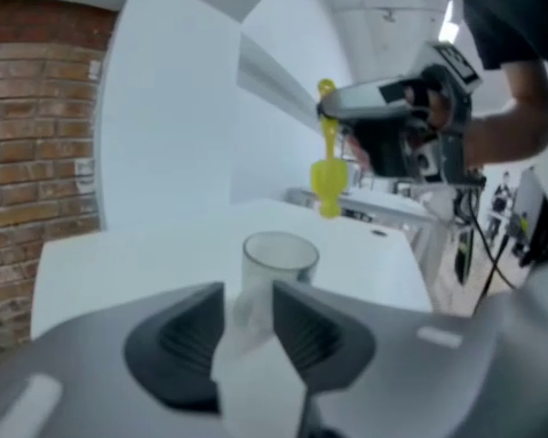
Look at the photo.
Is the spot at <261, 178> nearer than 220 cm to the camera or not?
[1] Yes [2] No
[1] Yes
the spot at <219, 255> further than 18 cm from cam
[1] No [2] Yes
[2] Yes
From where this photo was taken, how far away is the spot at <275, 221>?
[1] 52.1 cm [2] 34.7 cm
[1] 52.1 cm
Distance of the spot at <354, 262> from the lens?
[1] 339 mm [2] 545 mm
[1] 339 mm
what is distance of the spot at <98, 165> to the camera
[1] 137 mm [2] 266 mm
[2] 266 mm
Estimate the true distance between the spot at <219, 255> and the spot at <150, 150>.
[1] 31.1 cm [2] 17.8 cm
[1] 31.1 cm
